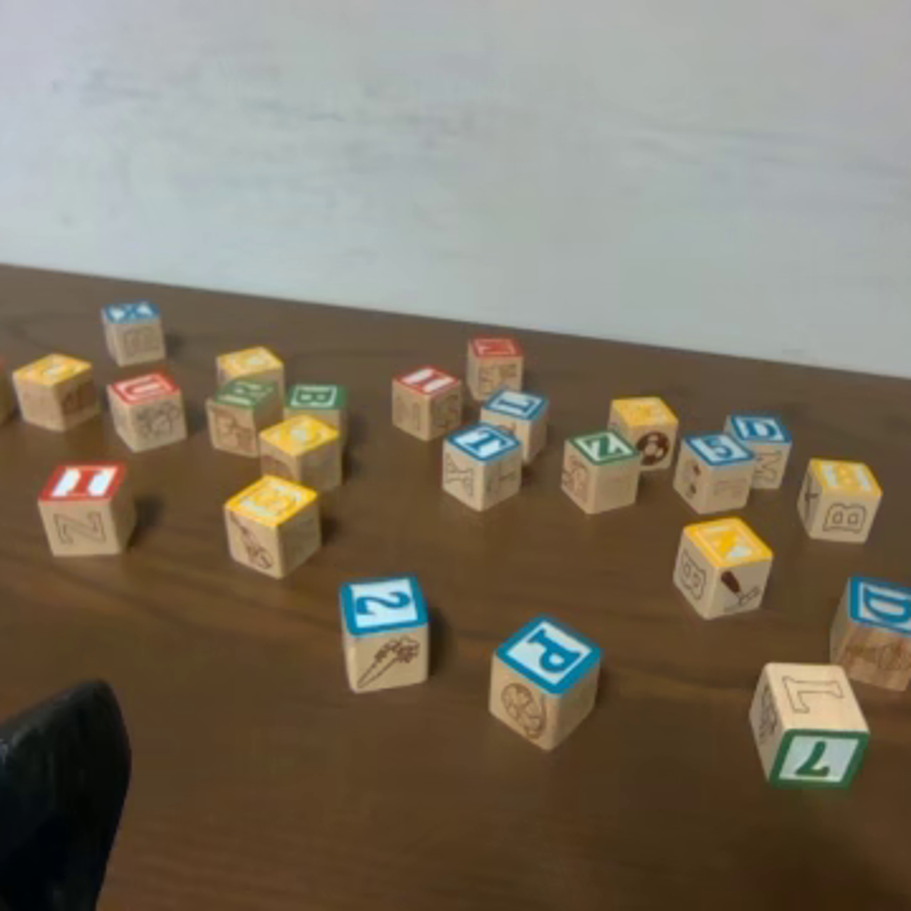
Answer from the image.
Prompt: Name the side of the blue-faced cube at x=879, y=628 where the block at x=547, y=659 isn't, right or left.
1) right
2) left
Response: 1

Prompt: If the picture were mirrored horizontally, on which side of the blue-faced cube at x=879, y=628 would the block at x=547, y=659 show up, right or left?
1) right
2) left
Response: 1

